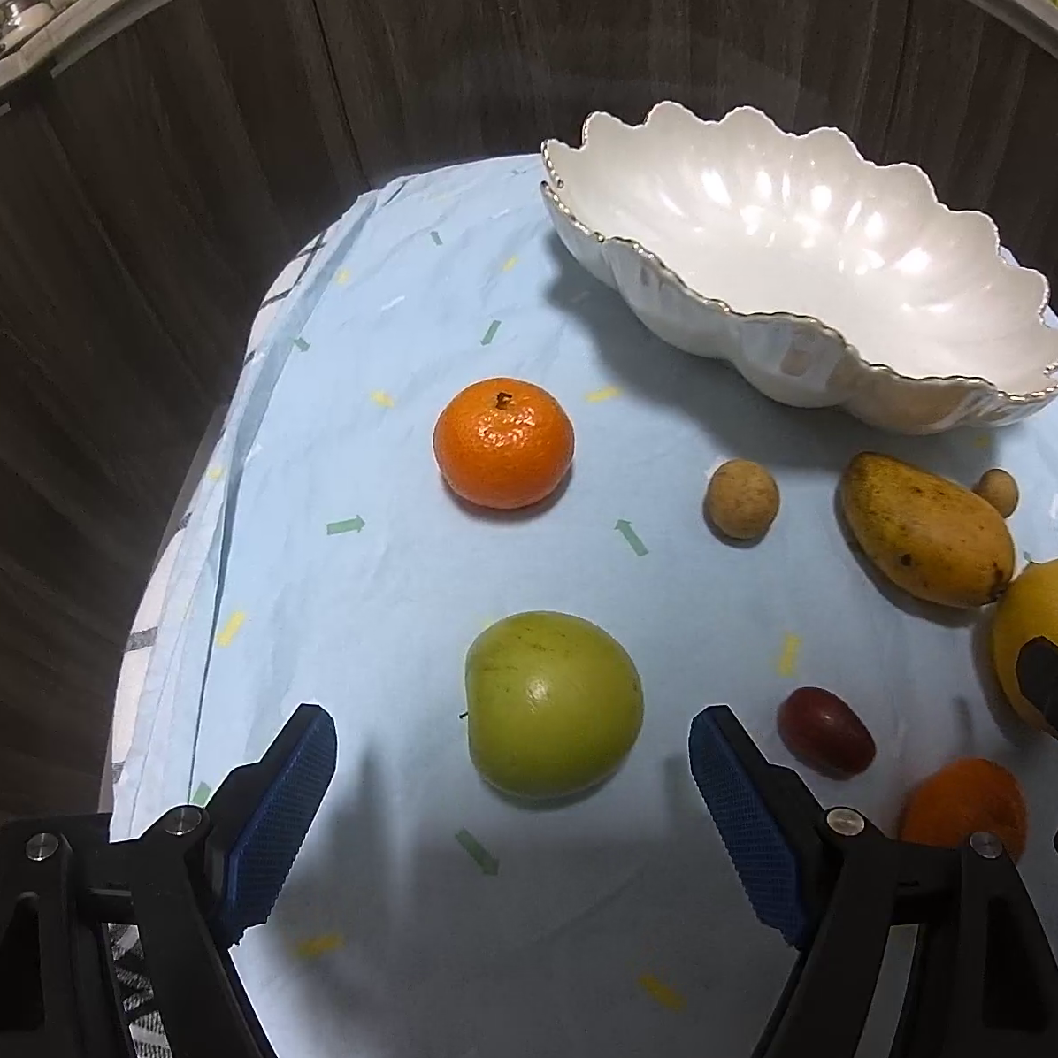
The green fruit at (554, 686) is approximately 42 millimeters in width.
